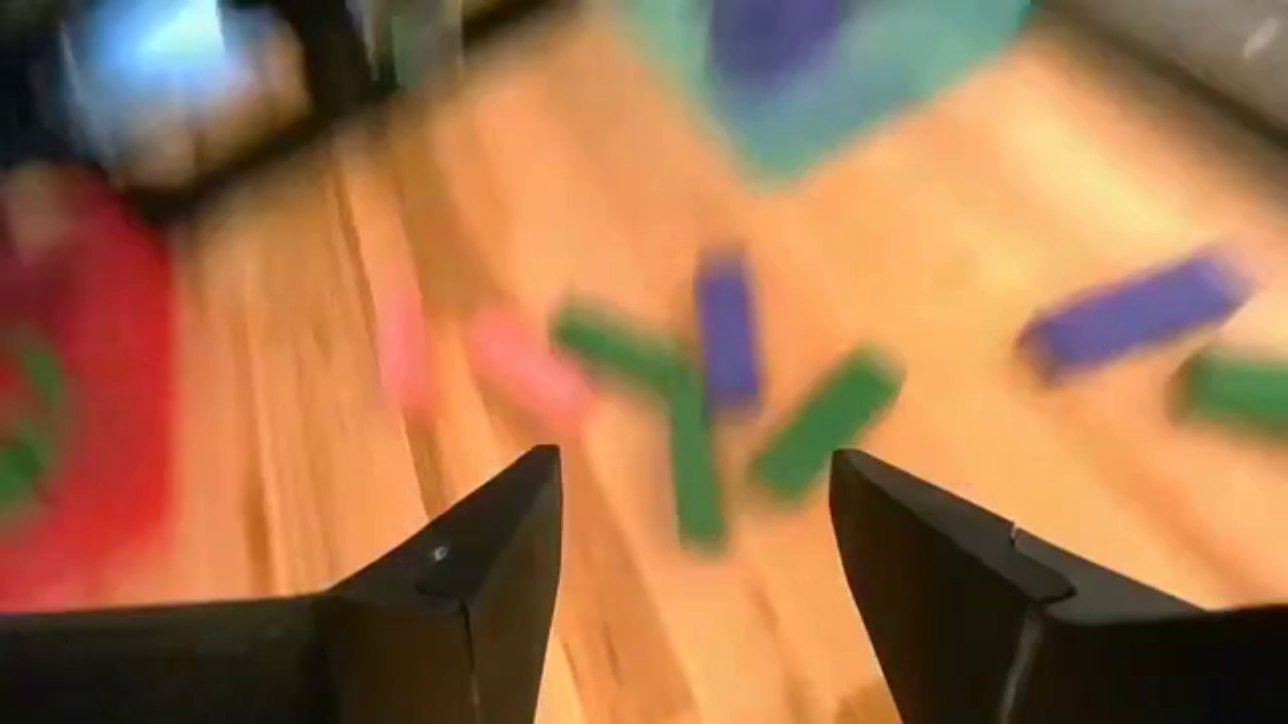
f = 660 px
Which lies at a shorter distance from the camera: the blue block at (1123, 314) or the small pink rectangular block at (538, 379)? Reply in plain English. It's the blue block.
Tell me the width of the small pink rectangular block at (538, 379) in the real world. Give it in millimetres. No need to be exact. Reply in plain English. Looks like 35 mm.
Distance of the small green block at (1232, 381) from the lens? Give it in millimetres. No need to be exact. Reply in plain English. The small green block at (1232, 381) sits about 233 mm away.
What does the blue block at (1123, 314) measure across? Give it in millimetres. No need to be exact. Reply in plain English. Close to 27 mm.
